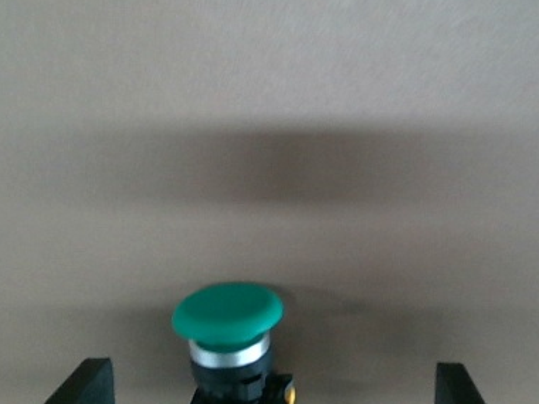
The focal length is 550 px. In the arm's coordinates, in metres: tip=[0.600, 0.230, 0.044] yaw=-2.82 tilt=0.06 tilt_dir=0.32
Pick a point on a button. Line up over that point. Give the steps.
Button: pixel (230, 379)
Going straight down, the gripper lands at: (294, 313)
Error right in the image ~ -0.019 m
Error up in the image ~ -0.014 m
Image right, in the arm's axes = (cos(yaw), sin(yaw)) = (cos(-2.82), sin(-2.82)) = (-0.949, -0.316)
Image up, in the arm's axes = (-sin(yaw), cos(yaw)) = (0.316, -0.949)
Move = error right * image right + error up * image up = -0.019 * (-0.949, -0.316) + (-0.014) * (0.316, -0.949) = (0.014, 0.019) m
Target = tip + move = (0.600, 0.230) + (0.014, 0.019) = (0.614, 0.249) m
Distance to move = sqrt(0.014**2 + 0.019**2) = 0.024 m
Already lined up (within 0.02 m)? 0.024 >= 0.02, so no
